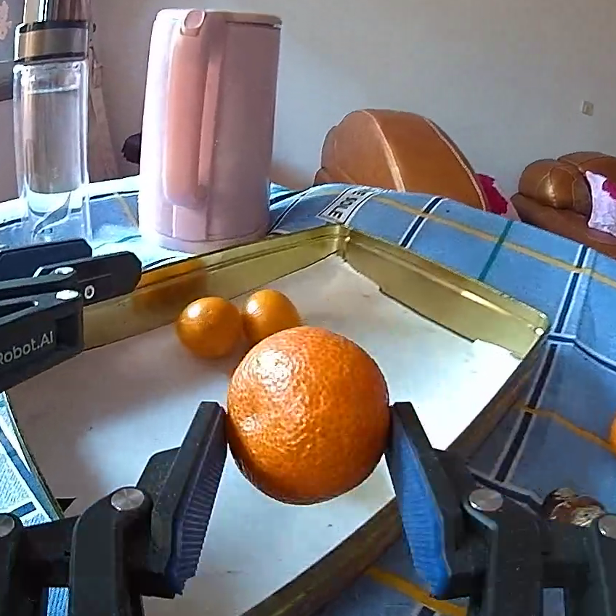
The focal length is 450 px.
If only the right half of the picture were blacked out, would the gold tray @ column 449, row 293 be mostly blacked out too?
yes

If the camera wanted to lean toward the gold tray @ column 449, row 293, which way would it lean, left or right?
right

